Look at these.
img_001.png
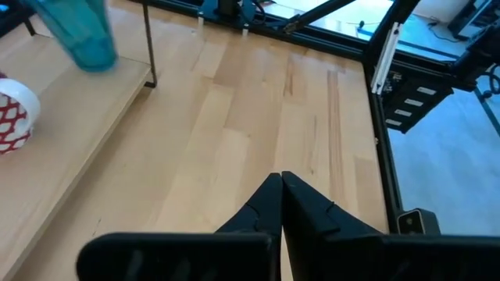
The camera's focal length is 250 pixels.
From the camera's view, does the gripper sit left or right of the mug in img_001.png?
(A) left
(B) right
(B) right
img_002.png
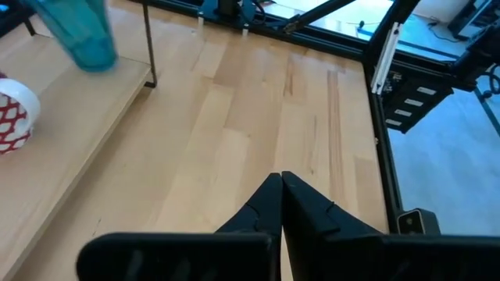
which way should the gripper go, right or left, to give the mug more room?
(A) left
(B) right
(B) right
